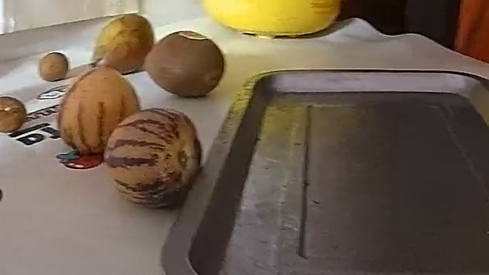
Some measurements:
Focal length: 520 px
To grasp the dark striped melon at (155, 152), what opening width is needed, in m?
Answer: 0.047m
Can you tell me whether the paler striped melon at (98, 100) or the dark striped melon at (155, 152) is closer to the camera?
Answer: The dark striped melon
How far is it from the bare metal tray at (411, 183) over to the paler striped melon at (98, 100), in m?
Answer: 0.184m
